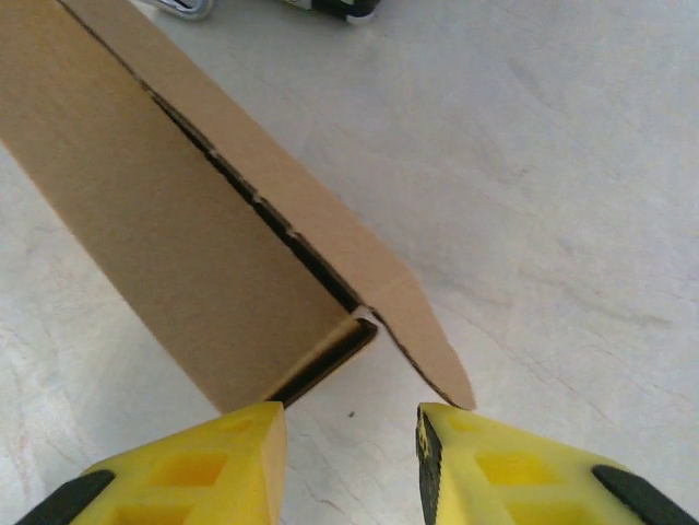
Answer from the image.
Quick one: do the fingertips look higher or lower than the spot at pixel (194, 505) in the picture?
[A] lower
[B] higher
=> B
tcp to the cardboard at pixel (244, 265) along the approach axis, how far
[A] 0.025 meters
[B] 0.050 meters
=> A
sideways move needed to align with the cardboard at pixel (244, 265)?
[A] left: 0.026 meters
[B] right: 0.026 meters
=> A
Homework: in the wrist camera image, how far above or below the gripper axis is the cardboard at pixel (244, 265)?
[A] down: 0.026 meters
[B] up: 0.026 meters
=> B
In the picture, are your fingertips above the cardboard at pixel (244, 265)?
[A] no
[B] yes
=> A
